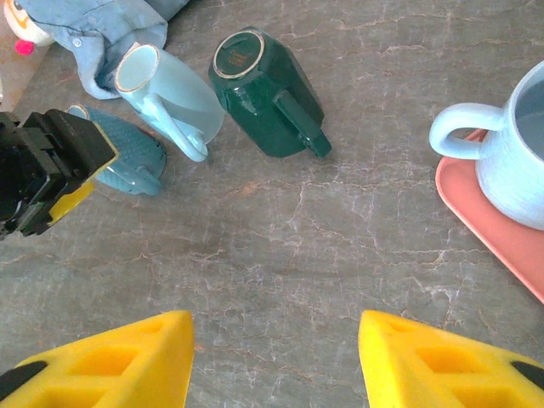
What translation of the gripper, in its own frame, lands the fingertips on the dark green mug at (259,81) in inches? No need to be exact. Spell it out.
left: one inch, up: two inches, forward: eight inches

Camera view: the pink tray at (516,244) left or right of the gripper?
right

What's the distance from the claw tips to the handle at (312,136) in inches? No need to be exact. Spell it out.
eight inches

The pink tray at (516,244): how far in front of the fingers, along the direction the hand points in inches? No need to be exact. Spell it out.
six inches

